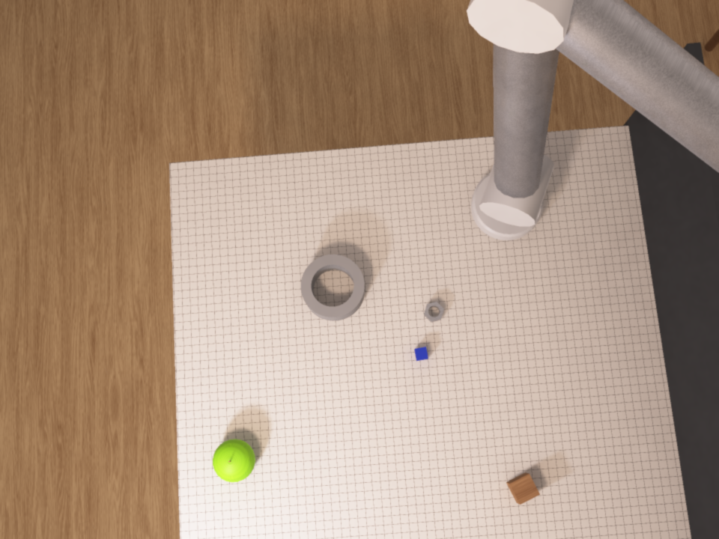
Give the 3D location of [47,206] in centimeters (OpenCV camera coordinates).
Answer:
(-94.4, -18.9, 241.4)

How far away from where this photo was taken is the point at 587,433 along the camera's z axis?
55.13 inches

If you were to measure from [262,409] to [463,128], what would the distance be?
4.277 ft

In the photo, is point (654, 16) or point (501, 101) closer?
point (501, 101)

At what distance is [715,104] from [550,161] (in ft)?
1.721

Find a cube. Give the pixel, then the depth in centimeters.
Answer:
[523, 488], 134.8 centimeters

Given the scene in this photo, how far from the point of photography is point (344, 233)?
148.5cm

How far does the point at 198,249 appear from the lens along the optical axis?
4.881 ft

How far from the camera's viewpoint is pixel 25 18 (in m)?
2.542

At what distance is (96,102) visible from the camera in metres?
2.477

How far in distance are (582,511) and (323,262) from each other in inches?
24.51

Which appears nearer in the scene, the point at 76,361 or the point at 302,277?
the point at 302,277

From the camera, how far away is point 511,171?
119.7 cm

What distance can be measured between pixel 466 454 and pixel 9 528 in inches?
58.47

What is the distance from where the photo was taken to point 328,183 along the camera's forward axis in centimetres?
150.6

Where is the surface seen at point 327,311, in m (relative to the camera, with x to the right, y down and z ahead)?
(-0.056, 0.075, 1.408)

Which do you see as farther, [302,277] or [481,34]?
[302,277]

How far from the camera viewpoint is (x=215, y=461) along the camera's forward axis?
1354 millimetres
